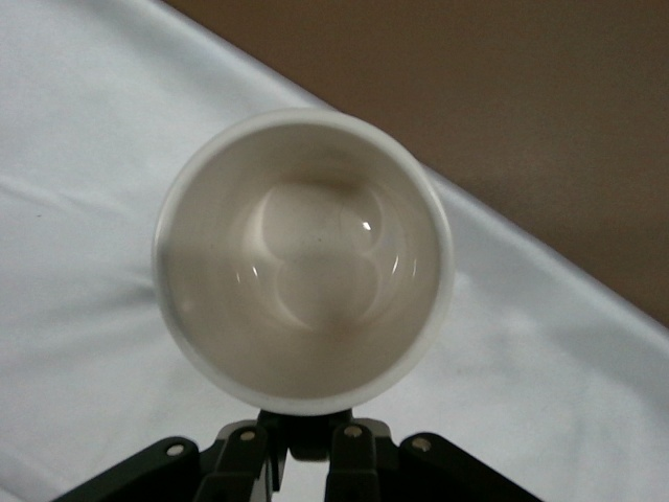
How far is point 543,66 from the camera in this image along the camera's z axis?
0.913ft

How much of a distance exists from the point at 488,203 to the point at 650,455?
219 millimetres

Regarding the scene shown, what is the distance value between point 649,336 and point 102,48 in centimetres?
44.4

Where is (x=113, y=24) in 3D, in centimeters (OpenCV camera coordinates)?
(-15.9, -16.2, 28.4)

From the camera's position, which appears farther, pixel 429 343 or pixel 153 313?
pixel 153 313

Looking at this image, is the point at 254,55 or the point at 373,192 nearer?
the point at 373,192

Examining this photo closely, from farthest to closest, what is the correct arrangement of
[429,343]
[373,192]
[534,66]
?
[534,66] → [373,192] → [429,343]

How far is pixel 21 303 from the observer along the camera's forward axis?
29.9cm

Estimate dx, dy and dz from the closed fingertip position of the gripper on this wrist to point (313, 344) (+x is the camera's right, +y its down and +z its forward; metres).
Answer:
(0.001, -0.021, 0.005)

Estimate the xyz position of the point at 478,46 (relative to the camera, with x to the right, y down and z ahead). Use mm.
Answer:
(98, -143, 278)

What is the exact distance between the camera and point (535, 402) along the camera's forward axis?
29.4cm

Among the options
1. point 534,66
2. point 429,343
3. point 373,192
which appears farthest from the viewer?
point 534,66

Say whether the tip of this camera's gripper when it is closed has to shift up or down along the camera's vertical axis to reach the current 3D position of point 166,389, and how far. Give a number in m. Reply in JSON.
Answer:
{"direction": "down", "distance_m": 0.042}

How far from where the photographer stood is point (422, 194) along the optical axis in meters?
0.127

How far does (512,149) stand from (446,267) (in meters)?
0.195

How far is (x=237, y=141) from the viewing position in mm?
125

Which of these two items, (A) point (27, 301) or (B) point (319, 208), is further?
(A) point (27, 301)

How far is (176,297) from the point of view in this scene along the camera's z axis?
126 mm

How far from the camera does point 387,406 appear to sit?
11.69 inches

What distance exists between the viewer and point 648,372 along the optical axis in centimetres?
29.1

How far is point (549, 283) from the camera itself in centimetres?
28.9

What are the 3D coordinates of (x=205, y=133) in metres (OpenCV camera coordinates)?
(-0.094, -0.085, 0.288)

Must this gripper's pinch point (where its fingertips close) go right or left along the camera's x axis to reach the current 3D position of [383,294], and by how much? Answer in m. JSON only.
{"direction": "right", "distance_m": 0.031}

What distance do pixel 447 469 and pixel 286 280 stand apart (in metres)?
0.104

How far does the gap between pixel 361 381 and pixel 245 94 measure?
0.756 ft

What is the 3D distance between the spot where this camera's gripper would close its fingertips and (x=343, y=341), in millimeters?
27

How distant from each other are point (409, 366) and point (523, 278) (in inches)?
7.76
